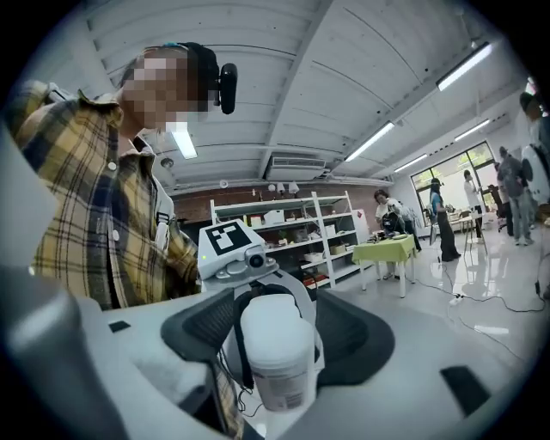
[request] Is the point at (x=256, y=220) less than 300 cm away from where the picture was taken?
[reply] Yes
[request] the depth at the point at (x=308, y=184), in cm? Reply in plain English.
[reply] The point at (x=308, y=184) sits about 330 cm away.
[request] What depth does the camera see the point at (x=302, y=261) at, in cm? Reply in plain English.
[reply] Looks like 246 cm.
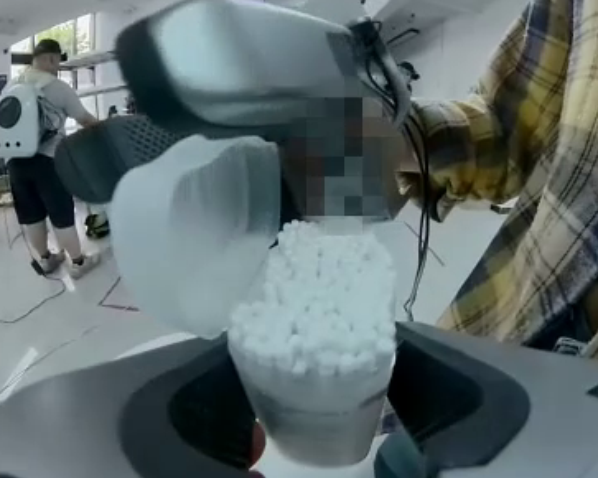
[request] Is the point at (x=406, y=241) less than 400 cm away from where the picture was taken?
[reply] Yes
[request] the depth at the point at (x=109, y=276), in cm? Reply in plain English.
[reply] The point at (x=109, y=276) sits about 157 cm away.
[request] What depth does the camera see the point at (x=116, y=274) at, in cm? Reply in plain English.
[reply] Looks like 159 cm.
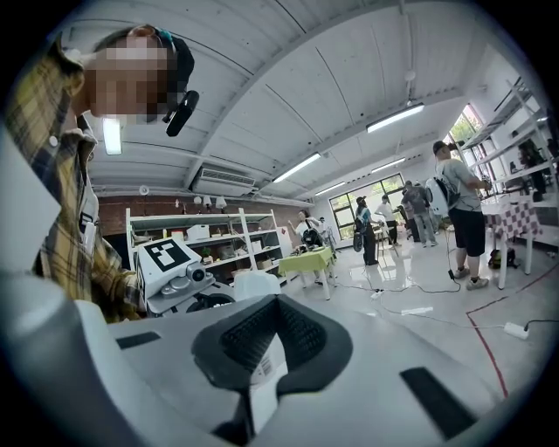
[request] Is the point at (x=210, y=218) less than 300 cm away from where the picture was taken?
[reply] Yes
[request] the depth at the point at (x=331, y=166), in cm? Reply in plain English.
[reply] The point at (x=331, y=166) sits about 347 cm away.
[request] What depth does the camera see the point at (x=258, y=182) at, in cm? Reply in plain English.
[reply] Looks like 347 cm.
